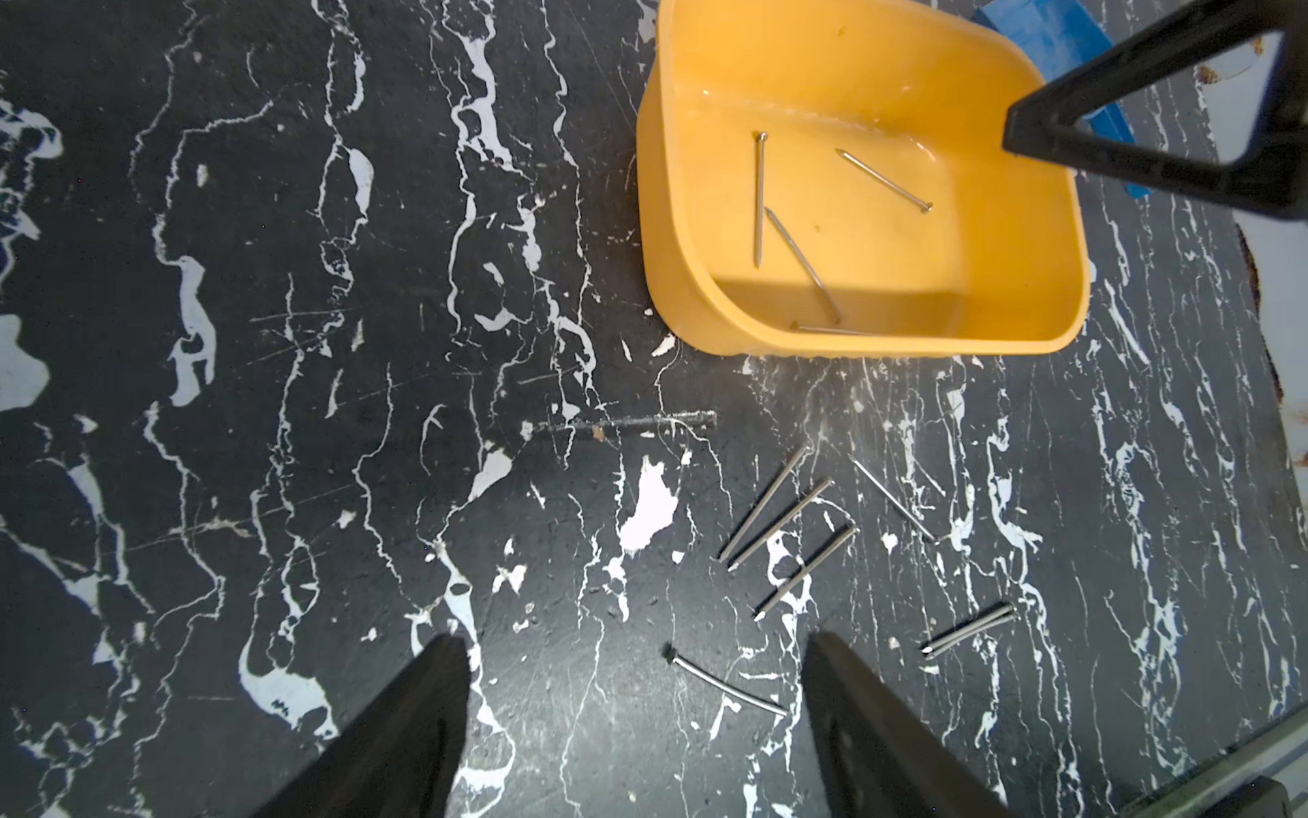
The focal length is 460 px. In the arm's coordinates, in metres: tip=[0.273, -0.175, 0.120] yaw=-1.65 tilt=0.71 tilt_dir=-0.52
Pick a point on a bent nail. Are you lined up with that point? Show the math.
Bent nail: pixel (724, 686)
Spot straight below the gripper: (553, 567)
Gap right in the picture ≈ 0.080 m
Gap up in the picture ≈ -0.054 m
Picture right, in the arm's axes = (cos(yaw), sin(yaw)) = (cos(-1.65), sin(-1.65)) = (-0.079, -0.997)
Picture up, in the arm's axes = (-sin(yaw), cos(yaw)) = (0.997, -0.079)
Move = gap right * picture right + gap up * picture up = 0.080 * (-0.079, -0.997) + (-0.054) * (0.997, -0.079) = (-0.060, -0.075) m
Goal = tip + move = (0.273, -0.175) + (-0.060, -0.075) = (0.213, -0.250) m
Distance to move = sqrt((-0.060)^2 + (-0.075)^2) = 0.096 m
Lined up (within 0.02 m)? 0.096 >= 0.02, so no
